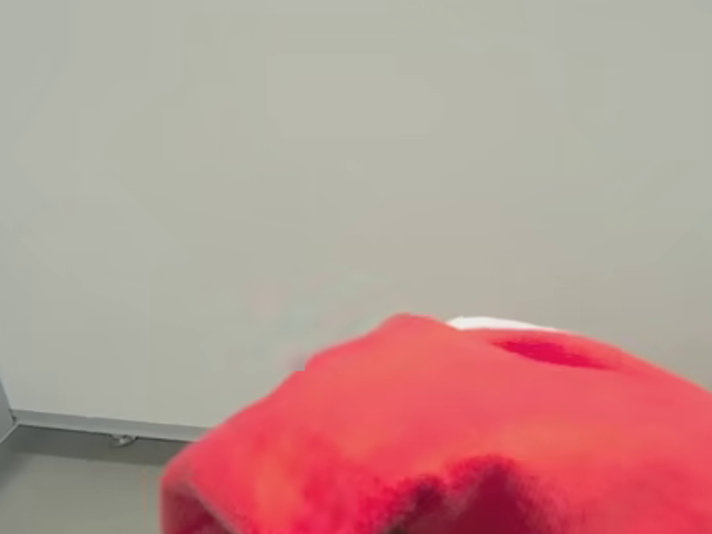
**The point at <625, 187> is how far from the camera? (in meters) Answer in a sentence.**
The camera is separated from the point at <625, 187> by 0.673m.

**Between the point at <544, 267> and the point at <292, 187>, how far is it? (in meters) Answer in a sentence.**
The point at <292, 187> and the point at <544, 267> are 0.228m apart.

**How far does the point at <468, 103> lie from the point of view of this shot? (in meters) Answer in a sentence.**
As far as I can tell, the point at <468, 103> is 0.669m from the camera.

